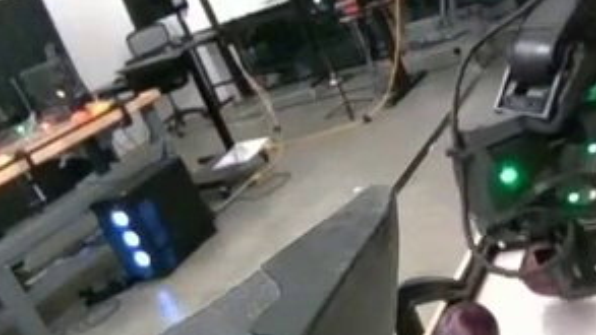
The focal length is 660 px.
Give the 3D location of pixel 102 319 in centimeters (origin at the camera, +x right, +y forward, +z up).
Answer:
(-89.9, 350.7, -71.8)

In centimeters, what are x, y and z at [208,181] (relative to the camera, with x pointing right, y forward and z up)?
(-53.6, 442.3, -8.0)

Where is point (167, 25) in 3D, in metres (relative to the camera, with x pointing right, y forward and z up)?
(-0.761, 4.164, 0.867)

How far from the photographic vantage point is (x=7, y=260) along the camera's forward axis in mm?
3411

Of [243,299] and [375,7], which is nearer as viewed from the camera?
[243,299]

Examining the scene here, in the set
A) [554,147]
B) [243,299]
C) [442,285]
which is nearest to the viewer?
[243,299]

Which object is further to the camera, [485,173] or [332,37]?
[332,37]

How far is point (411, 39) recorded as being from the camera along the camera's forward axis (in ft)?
17.018

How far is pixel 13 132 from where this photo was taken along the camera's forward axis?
3.806 m

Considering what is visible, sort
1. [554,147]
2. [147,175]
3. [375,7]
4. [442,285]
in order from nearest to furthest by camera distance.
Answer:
[554,147]
[442,285]
[147,175]
[375,7]

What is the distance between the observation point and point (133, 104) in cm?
373.5

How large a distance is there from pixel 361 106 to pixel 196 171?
4.218 ft

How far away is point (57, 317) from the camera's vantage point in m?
3.781

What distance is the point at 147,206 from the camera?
3605 millimetres

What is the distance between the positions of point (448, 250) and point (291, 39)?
2744 millimetres

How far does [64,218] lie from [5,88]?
869 mm

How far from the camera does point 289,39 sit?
16.305 ft

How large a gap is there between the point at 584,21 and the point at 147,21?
379.3 cm

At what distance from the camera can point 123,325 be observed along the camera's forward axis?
335.4cm

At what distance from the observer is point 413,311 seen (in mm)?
768

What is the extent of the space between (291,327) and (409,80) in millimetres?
5252

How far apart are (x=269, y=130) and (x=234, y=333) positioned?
5.135m

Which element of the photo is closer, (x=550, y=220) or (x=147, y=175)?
(x=550, y=220)
